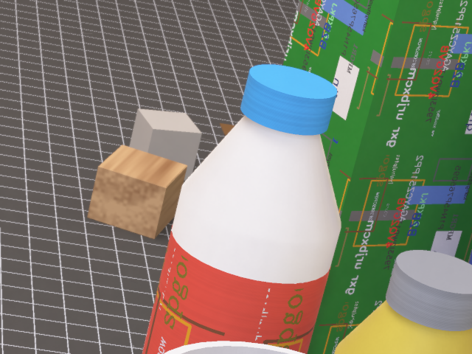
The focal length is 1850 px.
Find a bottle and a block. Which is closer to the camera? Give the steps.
Bottle: at (254, 225), depth ≈ 60.5 cm
Block: at (167, 136), depth ≈ 91.3 cm
Comparison: 60.5 < 91.3
Closer to the camera: bottle
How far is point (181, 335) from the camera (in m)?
0.625
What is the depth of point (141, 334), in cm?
75.8
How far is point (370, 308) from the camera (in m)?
0.753
